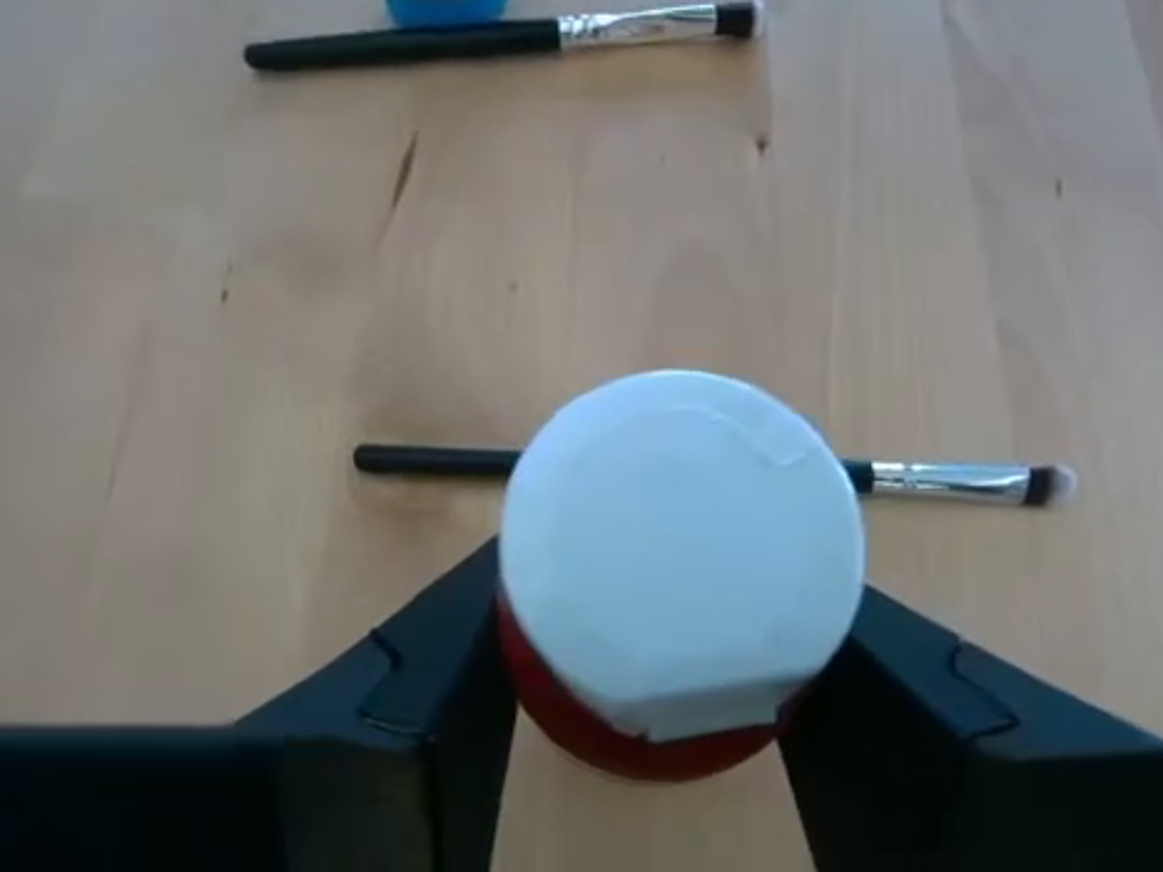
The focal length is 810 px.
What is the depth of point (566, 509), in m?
0.06
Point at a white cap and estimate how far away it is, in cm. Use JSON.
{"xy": [683, 521], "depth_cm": 5.8}
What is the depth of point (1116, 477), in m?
0.16
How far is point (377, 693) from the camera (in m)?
0.06
